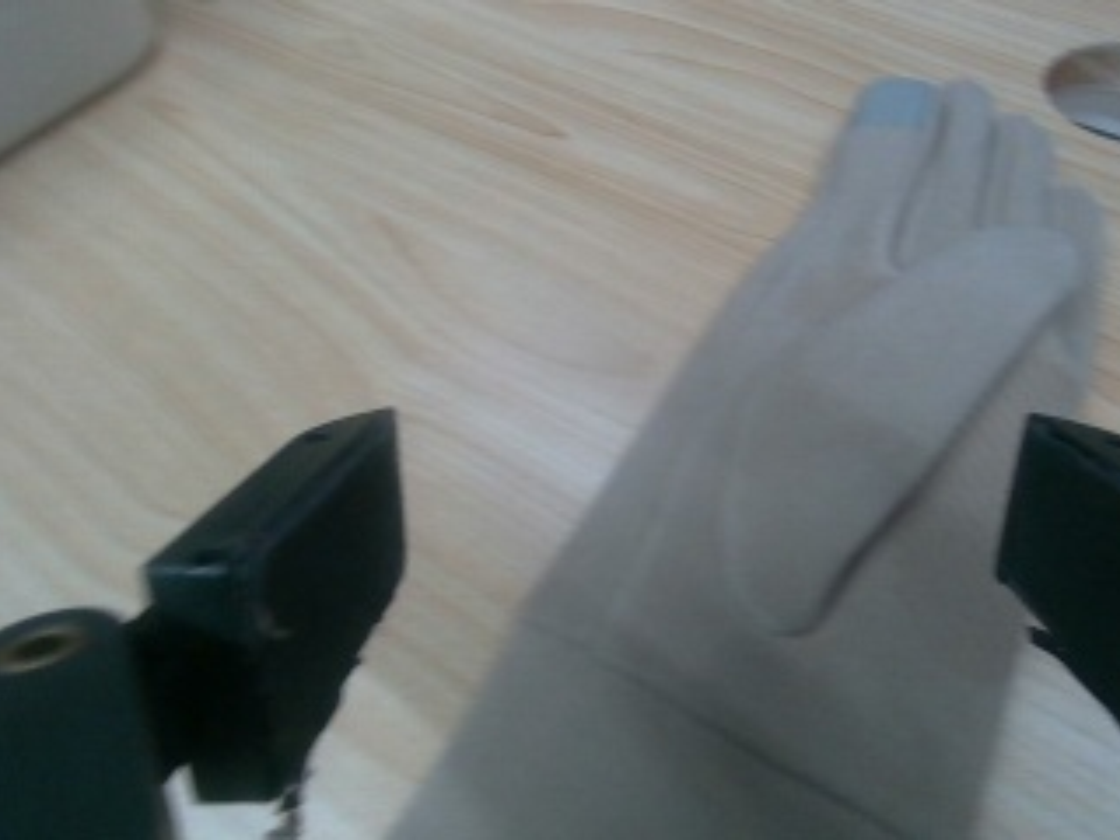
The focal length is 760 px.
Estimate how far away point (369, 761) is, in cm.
14.5
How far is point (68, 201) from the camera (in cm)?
24.0
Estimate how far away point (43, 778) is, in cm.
4.8
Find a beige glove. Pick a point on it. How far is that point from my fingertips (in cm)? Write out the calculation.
Where the fingertips would meet: pixel (685, 463), depth ≈ 11.2 cm
Beige glove: pixel (747, 687), depth ≈ 13.9 cm
Ahead = object depth − fingertip depth = 13.9 − 11.2 = 2.7 cm
Right of the fingertips ≈ 1.4 cm
Down from the fingertips ≈ 4.3 cm
Distance = √(ahead² + right² + down²) = √(2.7² + 1.4² + 4.3²) = 5.3 cm
